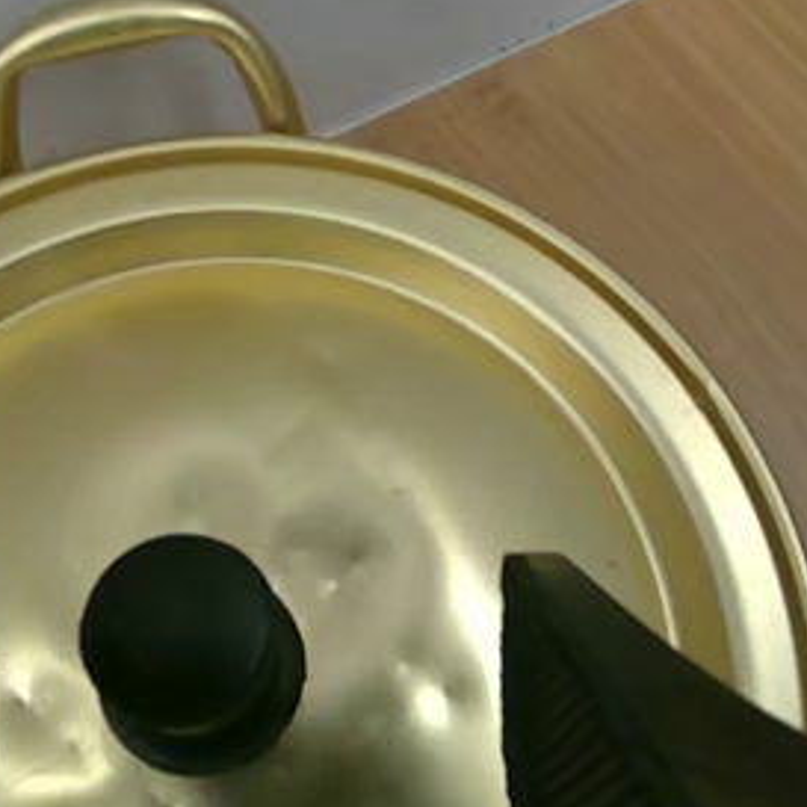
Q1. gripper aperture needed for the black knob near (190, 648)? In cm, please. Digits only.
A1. 2.4

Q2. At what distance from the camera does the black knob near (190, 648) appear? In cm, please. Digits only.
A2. 13.7

